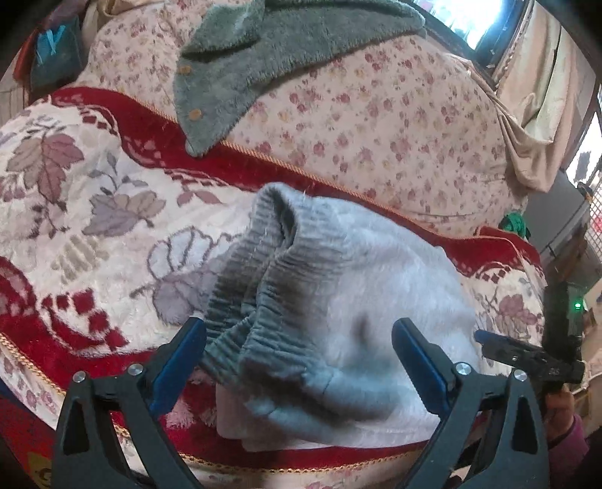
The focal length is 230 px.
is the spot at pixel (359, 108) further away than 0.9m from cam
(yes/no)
no
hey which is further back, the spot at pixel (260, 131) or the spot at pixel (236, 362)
the spot at pixel (260, 131)
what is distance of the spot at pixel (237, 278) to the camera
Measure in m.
0.138m
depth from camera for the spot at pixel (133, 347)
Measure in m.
0.155m
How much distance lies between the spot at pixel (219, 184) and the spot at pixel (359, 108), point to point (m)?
0.356m
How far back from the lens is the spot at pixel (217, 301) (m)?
0.140m
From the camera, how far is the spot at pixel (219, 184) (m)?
0.387m
